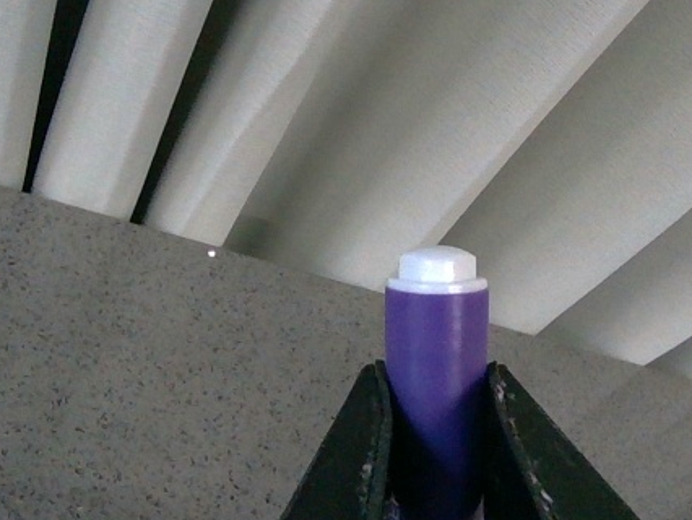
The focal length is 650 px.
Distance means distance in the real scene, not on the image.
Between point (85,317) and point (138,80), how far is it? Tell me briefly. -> Close to 11.4 cm.
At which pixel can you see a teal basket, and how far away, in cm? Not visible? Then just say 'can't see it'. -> can't see it
